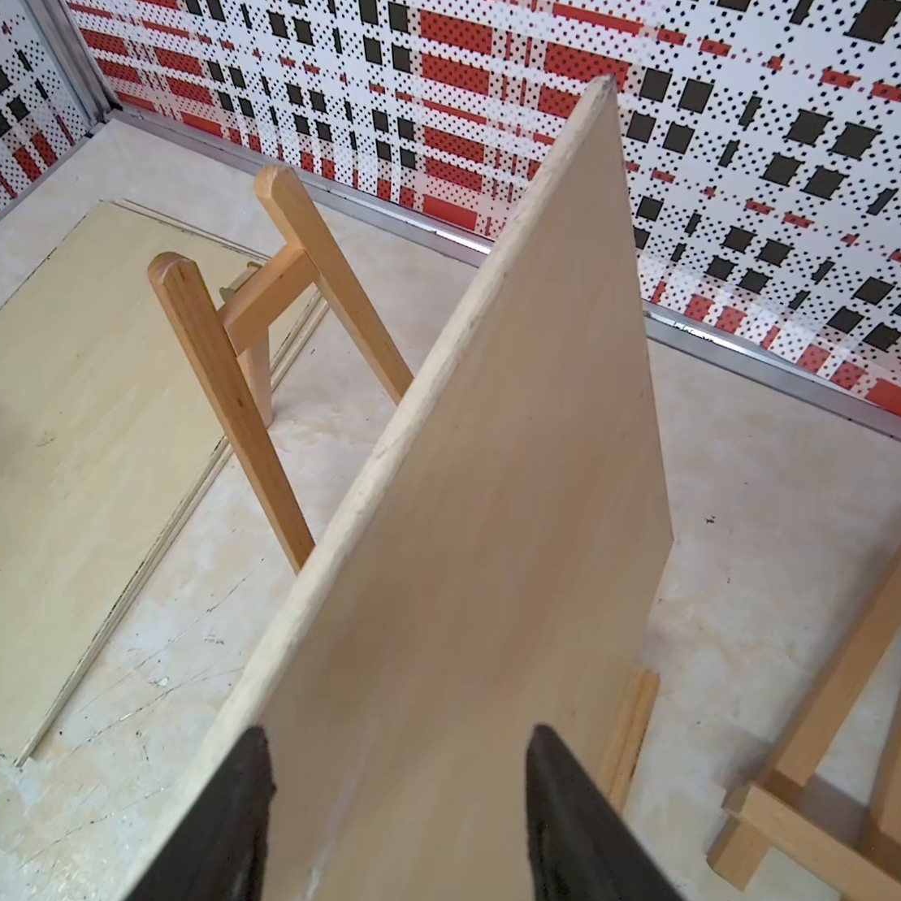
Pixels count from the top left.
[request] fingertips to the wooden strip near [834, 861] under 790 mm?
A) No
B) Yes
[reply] B
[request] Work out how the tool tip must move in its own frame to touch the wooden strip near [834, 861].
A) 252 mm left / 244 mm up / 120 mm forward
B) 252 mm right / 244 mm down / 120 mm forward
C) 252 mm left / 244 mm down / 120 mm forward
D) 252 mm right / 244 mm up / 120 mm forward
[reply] B
